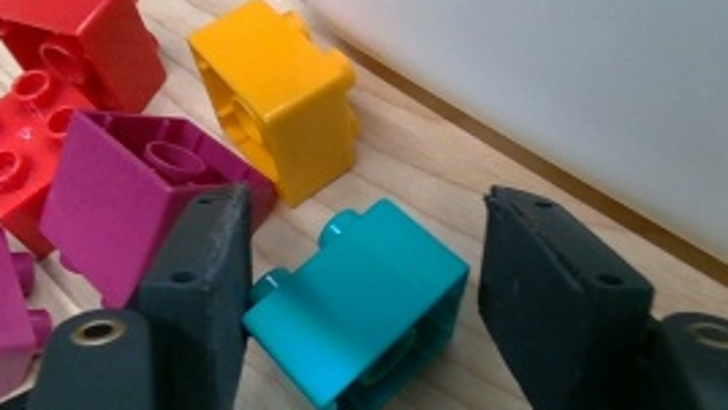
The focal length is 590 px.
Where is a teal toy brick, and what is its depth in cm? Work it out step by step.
Location: (351, 316)
Edges: (289, 373), (434, 237)
Size in the image = sqrt((434 - 289)^2 + (373 - 237)^2) = 199 px
Physical size: about 2.8 cm
Depth = focal length * physical size / size in the image = 590 * 2.8 / 199 = 8.3 cm
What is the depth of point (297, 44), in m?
0.119
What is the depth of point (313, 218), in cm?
13.4
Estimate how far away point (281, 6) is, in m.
0.172
